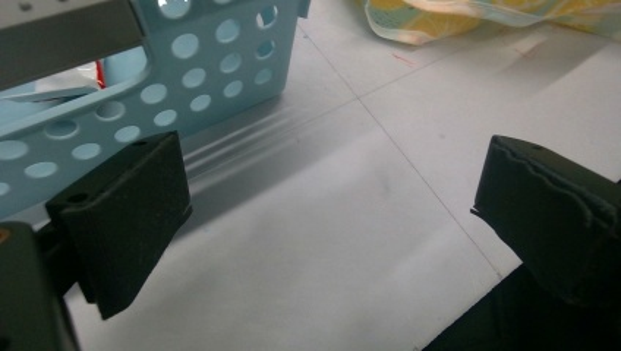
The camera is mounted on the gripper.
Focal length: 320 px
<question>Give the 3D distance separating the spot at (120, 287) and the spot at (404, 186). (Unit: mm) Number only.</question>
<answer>122</answer>
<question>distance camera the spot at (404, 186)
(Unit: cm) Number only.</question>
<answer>15.1</answer>
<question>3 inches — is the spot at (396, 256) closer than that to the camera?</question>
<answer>Nope.</answer>
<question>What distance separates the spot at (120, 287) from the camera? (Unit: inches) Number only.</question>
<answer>2.5</answer>
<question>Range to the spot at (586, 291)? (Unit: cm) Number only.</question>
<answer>6.2</answer>
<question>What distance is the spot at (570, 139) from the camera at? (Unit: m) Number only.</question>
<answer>0.176</answer>
